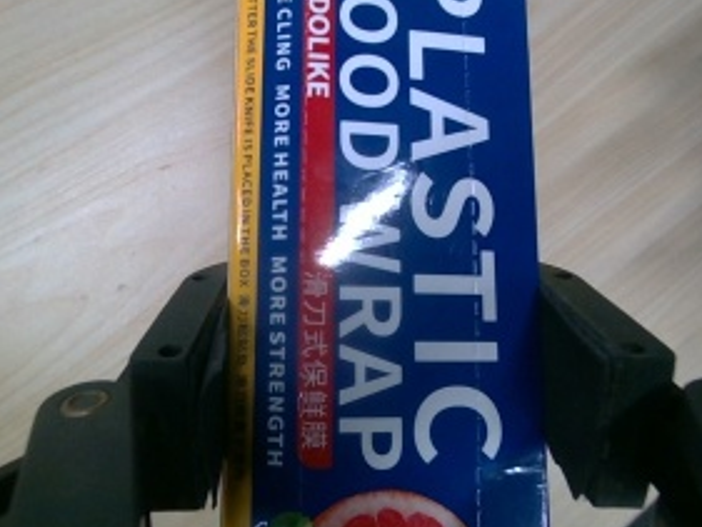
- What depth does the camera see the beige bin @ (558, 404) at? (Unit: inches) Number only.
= not visible
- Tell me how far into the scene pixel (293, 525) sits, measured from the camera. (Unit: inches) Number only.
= 3.2
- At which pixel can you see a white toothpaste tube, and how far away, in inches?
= not visible
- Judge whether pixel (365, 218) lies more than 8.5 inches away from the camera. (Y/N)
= N
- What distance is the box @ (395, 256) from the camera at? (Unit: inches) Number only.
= 3.6
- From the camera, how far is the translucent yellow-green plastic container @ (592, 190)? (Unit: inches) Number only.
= no translucent yellow-green plastic container in this image
